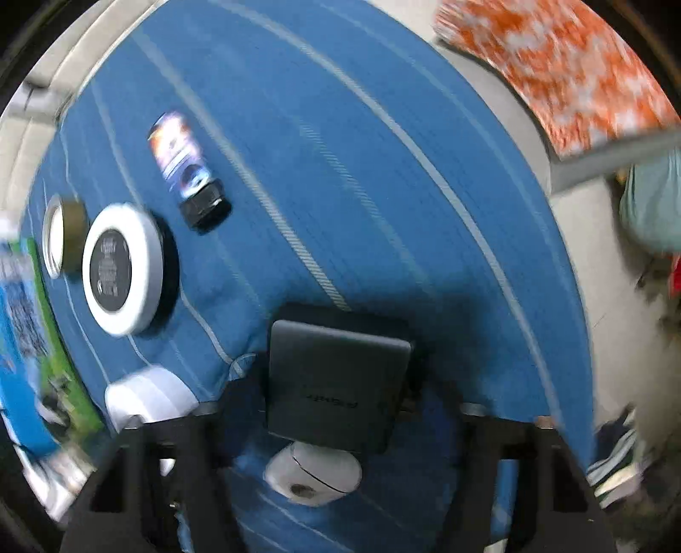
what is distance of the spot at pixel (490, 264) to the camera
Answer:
10.1 cm
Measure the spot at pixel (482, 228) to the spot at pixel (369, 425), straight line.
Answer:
9.5 cm
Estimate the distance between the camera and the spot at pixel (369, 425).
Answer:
9.2 cm
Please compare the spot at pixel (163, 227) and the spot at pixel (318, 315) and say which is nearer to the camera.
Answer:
The spot at pixel (318, 315)
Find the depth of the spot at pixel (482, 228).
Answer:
9.9 cm
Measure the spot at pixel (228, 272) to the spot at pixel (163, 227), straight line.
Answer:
5.2 cm
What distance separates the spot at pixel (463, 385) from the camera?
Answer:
11.0 cm
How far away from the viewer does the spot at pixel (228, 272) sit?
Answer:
11.6 cm
